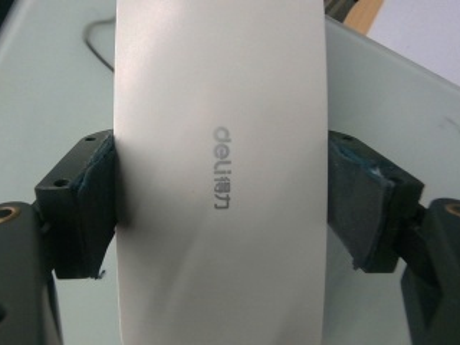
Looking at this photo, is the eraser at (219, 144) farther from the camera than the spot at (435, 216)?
Yes.
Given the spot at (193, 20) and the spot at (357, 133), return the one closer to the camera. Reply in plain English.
Comparing the spot at (193, 20) with the spot at (357, 133), the nearer to the camera is the spot at (193, 20).
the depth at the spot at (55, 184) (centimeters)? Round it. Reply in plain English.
The distance from the camera to the spot at (55, 184) comes out to 7 cm.
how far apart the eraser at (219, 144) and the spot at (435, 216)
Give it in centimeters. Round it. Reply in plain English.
As the crow flies, the eraser at (219, 144) to the spot at (435, 216) is 5 cm.
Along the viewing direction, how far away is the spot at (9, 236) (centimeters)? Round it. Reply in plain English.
The spot at (9, 236) is at a depth of 6 cm.
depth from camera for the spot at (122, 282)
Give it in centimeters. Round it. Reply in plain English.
From the lens, the spot at (122, 282) is about 9 cm away.
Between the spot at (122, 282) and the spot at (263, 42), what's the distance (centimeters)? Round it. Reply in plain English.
Going straight from the spot at (122, 282) to the spot at (263, 42) covers 8 cm.
